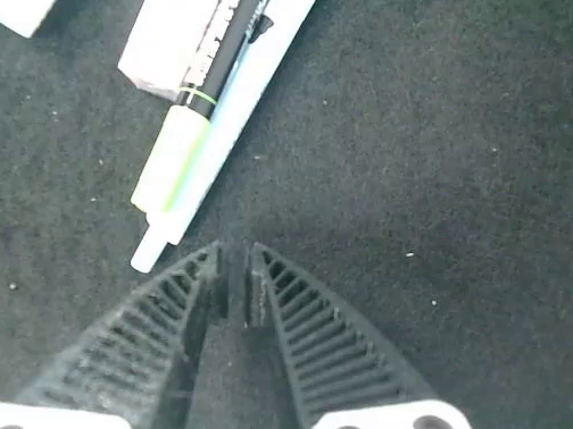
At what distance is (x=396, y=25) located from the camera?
142 millimetres

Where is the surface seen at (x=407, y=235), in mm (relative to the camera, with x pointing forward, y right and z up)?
(143, 33, -6)

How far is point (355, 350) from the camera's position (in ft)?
0.314

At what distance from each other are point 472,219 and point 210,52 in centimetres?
8.3

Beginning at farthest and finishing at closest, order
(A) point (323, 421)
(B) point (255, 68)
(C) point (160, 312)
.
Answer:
(B) point (255, 68), (C) point (160, 312), (A) point (323, 421)

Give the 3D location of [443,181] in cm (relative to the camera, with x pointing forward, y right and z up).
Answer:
(14.3, 4.3, 0.9)

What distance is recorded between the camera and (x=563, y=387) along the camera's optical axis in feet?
0.477

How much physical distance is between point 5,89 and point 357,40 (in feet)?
0.320

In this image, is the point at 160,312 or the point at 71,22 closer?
the point at 160,312

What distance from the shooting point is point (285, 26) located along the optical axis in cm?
13.3

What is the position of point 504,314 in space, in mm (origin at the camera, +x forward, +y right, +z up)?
(144, 59, -27)

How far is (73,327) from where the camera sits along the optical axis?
139 millimetres

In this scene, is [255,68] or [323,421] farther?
[255,68]

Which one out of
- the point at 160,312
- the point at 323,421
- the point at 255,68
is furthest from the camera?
the point at 255,68

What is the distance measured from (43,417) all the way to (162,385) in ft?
0.061

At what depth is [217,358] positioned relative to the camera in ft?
0.463

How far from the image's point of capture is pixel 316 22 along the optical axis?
5.54 inches

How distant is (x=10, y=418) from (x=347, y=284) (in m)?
0.089

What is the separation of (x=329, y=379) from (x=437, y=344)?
2.55 inches

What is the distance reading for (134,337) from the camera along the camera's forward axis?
0.096 metres

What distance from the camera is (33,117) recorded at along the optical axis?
0.137m

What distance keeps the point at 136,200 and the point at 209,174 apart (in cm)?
2.0

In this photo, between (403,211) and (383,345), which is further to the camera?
(403,211)
